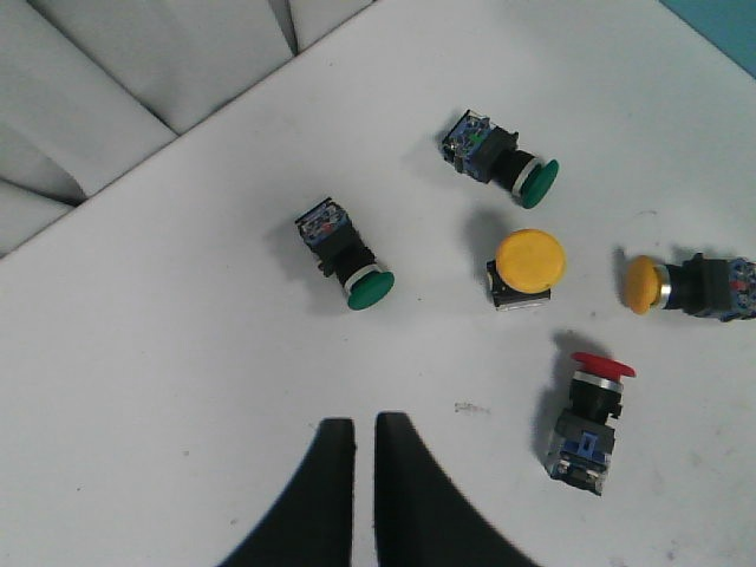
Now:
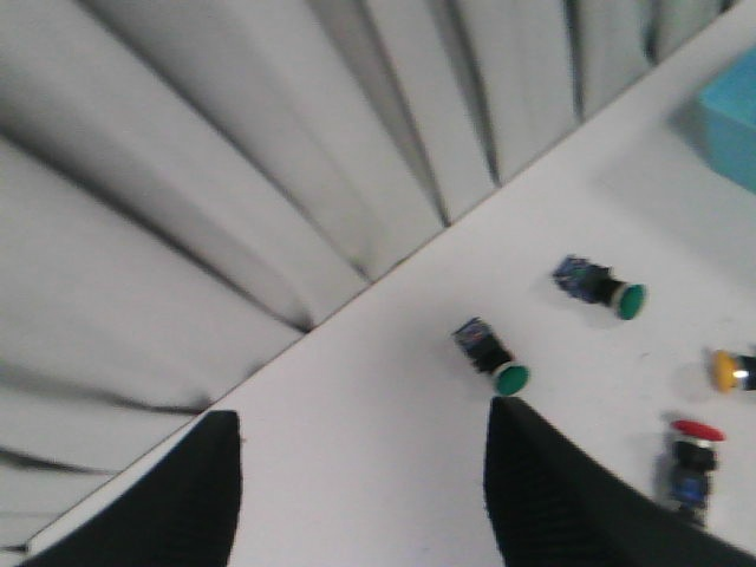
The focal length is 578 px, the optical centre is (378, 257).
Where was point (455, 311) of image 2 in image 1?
[299, 185]
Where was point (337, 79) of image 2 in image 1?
out of view
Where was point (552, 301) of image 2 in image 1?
[434, 177]
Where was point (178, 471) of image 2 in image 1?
on the gripper
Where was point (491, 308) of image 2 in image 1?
[351, 185]
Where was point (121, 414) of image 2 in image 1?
out of view
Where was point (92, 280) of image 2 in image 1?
out of view
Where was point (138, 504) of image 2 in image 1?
on the gripper
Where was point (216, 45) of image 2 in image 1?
out of view
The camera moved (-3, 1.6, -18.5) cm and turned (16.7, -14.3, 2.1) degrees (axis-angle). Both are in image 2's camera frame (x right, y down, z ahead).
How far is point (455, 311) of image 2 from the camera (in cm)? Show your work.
In image 1: (299, 185)
Lens distortion: small
Without the rotation = (299, 185) rotated by (-16.7, 14.3, -2.1) degrees = (446, 356)
Parallax in y = 356 - 311 = 45 px
Pixels from centre = 356 - 257 = 99 px
Depth = (focal length × move down - pixels from centre × move ahead) / parallax = (578 × 1.6 - 99 × (-18.5)) / 45 = (924.8 - (-1831.5)) / 45 = 2756.3 / 45 = 61.3 cm
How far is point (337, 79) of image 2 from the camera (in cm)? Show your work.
In image 1: out of view, so can't triangulate
Depth by eye ≈ 45.0 cm
